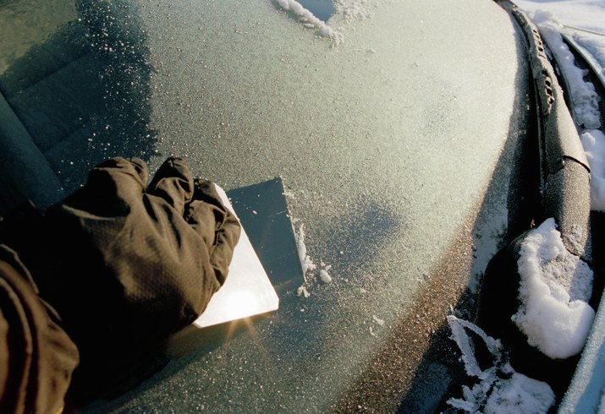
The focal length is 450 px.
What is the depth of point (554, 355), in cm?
38.1
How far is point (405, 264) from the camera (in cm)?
42.2
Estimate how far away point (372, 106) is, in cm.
49.8
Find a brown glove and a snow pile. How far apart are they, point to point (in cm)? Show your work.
Brown glove: at (132, 263), depth ≈ 28.6 cm
Snow pile: at (552, 294), depth ≈ 39.7 cm
Offset across the image ≈ 33.0 cm
Depth offset = 39.7 - 28.6 = 11.1 cm
Straight-line distance = √(offset across the image² + depth offset²) = √(33.0² + 11.1²) = 34.8 cm
